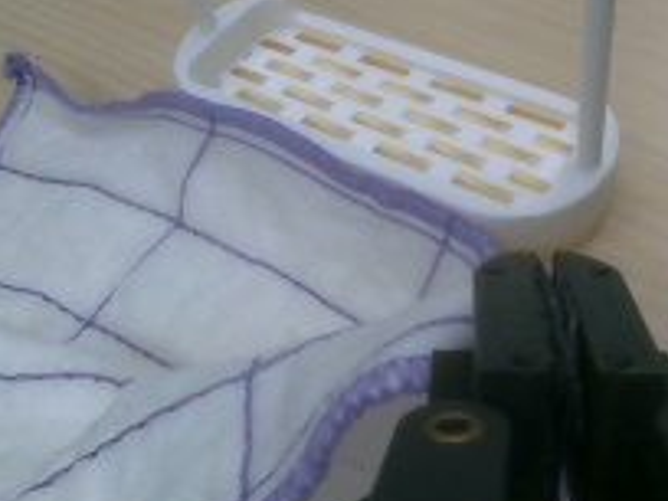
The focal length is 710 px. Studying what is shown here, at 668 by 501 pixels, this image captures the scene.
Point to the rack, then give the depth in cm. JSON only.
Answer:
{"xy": [414, 116], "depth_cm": 24.8}

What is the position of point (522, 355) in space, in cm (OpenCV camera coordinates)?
(2.2, 1.2, 8.0)

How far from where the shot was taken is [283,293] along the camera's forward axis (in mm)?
232

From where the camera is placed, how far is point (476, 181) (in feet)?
0.736

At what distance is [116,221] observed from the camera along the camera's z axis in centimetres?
26.7

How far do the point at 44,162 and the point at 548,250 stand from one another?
0.637 ft

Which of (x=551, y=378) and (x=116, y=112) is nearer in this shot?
(x=551, y=378)

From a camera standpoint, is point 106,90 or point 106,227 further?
point 106,90

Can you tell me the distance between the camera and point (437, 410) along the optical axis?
0.074 metres

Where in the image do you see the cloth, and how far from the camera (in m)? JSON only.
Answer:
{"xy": [60, 397], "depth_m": 0.217}

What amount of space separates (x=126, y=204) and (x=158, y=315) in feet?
0.170

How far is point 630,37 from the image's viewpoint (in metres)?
0.265

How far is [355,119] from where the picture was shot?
0.254 meters

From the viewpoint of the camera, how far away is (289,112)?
0.262 m

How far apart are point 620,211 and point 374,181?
80mm

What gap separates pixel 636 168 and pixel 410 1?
13.0cm

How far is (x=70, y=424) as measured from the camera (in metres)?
0.211

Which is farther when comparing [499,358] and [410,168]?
[410,168]

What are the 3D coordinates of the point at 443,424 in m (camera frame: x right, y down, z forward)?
(0.011, 0.018, 0.072)
